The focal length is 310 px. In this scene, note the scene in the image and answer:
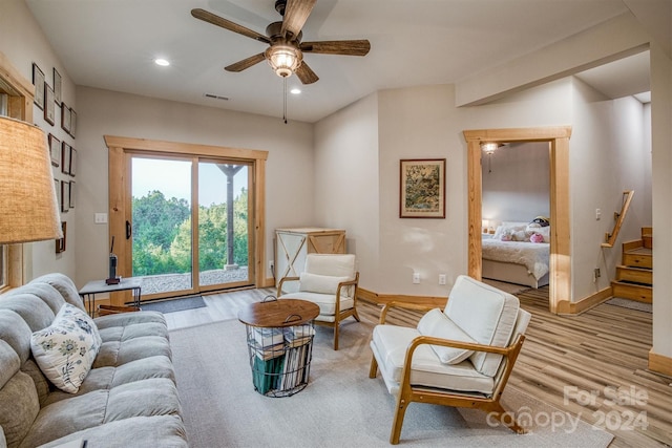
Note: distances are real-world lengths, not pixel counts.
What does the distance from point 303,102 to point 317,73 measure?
99 cm

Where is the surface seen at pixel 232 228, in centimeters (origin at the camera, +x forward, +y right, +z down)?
(511, -169, 7)

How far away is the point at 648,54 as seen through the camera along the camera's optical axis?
127 inches

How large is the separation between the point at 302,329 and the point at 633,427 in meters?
2.13

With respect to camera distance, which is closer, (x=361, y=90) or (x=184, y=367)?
(x=184, y=367)

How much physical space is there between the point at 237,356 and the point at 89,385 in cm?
135

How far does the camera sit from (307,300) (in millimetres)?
2992

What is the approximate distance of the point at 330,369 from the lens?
2.54 metres

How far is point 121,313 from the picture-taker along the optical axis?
258 centimetres

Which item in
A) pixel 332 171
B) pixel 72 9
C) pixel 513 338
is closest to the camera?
pixel 513 338

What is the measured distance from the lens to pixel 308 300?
3.05 m

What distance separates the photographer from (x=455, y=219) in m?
4.04

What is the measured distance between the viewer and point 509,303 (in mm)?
1776

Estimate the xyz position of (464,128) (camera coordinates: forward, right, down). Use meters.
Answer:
(4.00, 1.65, -1.22)

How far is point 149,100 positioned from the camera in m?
4.34

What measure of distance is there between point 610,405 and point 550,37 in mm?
3081

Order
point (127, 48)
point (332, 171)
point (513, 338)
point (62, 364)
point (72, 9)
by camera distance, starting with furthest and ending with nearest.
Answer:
point (332, 171), point (127, 48), point (72, 9), point (513, 338), point (62, 364)

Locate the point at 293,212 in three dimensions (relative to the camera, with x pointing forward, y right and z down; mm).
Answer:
(5512, -750, -204)

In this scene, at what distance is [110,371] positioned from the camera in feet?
5.46

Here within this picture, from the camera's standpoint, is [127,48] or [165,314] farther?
[165,314]

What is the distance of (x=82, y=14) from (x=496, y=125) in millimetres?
4309

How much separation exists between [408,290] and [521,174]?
488 cm

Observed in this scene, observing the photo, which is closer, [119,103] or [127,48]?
[127,48]
